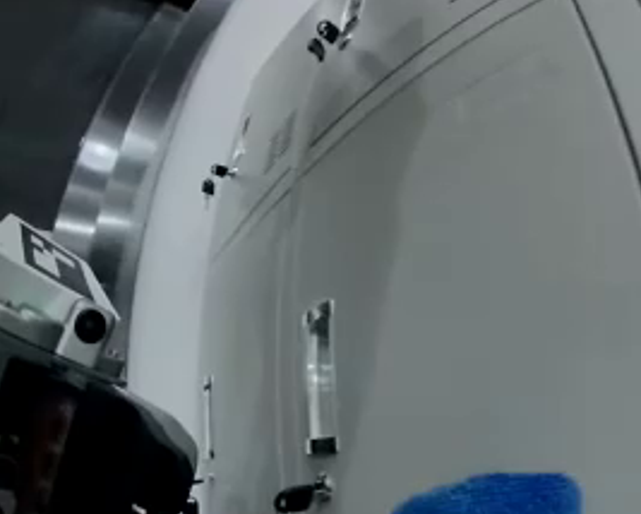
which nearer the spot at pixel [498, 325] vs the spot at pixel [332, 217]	The spot at pixel [498, 325]
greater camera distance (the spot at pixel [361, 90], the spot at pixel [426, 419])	The spot at pixel [361, 90]
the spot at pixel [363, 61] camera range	367 mm
